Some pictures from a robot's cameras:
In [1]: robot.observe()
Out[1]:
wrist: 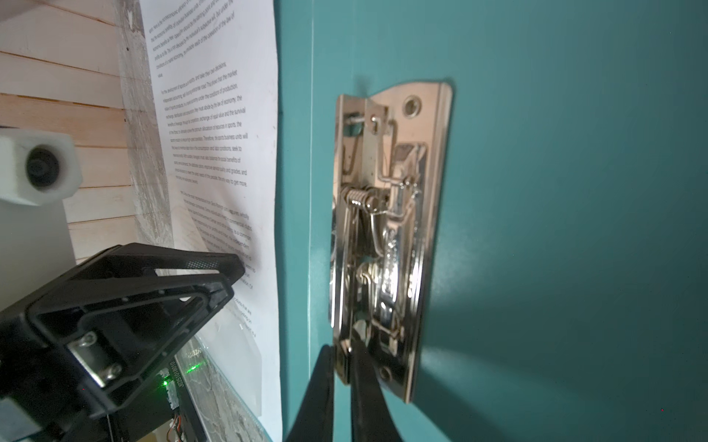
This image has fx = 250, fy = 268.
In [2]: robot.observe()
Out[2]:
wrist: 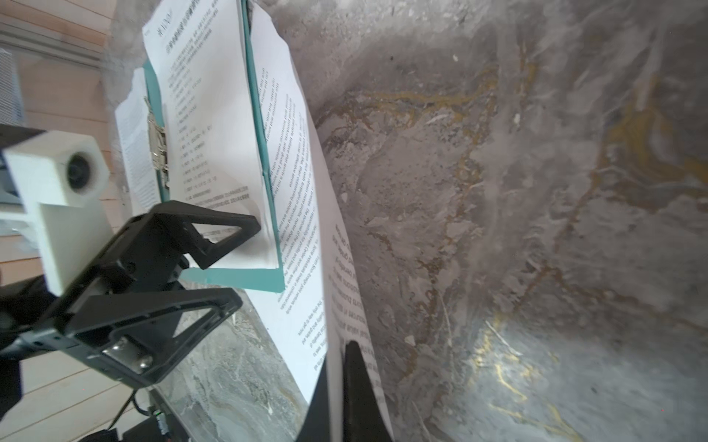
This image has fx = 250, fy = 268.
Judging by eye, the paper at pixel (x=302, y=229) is 18.0 cm from the camera.
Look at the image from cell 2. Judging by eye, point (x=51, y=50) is 57.1 cm from the camera.
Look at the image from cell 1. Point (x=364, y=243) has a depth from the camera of 9.2 cm.
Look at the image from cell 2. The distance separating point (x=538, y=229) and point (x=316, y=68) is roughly 14.7 cm.
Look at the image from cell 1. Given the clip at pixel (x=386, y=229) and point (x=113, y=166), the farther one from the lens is point (x=113, y=166).
